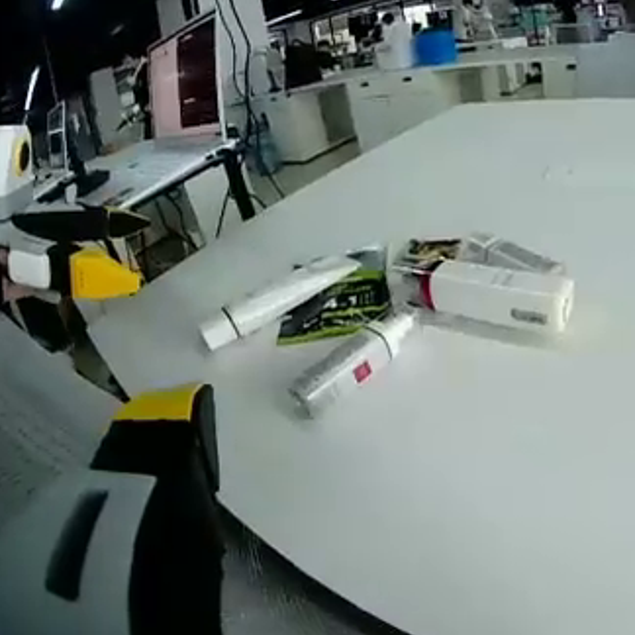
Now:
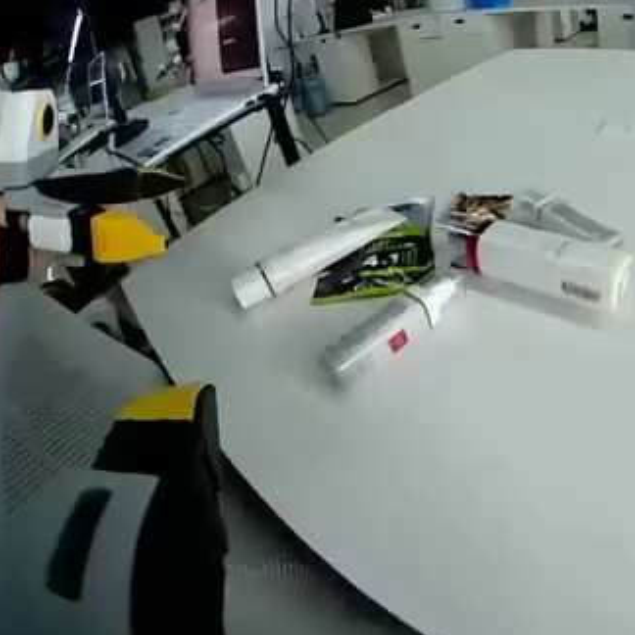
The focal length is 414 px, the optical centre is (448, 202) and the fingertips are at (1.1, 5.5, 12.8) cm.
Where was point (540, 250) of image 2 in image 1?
[488, 283]
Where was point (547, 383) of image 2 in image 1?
[504, 401]
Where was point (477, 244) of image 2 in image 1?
[429, 281]
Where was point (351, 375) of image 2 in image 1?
[320, 403]
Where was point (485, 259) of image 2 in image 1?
[438, 295]
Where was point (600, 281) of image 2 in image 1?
[546, 306]
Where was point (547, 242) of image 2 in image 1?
[495, 275]
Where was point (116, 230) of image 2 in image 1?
[93, 268]
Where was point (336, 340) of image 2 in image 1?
[303, 372]
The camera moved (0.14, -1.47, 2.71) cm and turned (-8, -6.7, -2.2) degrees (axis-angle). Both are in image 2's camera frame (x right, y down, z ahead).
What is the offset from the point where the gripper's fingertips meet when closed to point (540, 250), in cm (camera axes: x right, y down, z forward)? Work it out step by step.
In image 1: (488, 283)
Lens distortion: small
With the camera's turn undone = (488, 283) rotated by (8, 6.7, 2.2) degrees = (534, 227)
Shift in y = 227 - 250 = -23 px
Pixels from centre = 227 - 202 = 25 px
Depth = (focal length * move down - pixels from centre * move ahead) / shift = (414 * (-1.47) - 25 * 2.71) / (-23) = (-608.58 - 67.75) / (-23) = -676.33 / (-23) = 29.4 cm
Right of the camera: about 6.7 cm
Down from the camera: about 3.5 cm
Offset = (right, down, depth) - fingertips = (6.7, 3.5, 29.4) - (1.1, 5.5, 12.8) = (5.6, -2.0, 16.6) cm
Between the fingers? no
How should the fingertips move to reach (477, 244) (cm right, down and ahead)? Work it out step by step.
In image 1: (429, 281)
Lens distortion: too large to triangulate
Depth: about 33.2 cm
Right of the camera = (x - centre x) * depth / focal length = (477 - 448) * 33.2 / 414 = 2.3 cm
Down from the camera = (y - centre y) * depth / focal length = (244 - 202) * 33.2 / 414 = 3.4 cm
Offset = (right, down, depth) - fingertips = (2.3, 3.4, 33.2) - (1.1, 5.5, 12.8) = (1.2, -2.1, 20.4) cm
Between the fingers? no
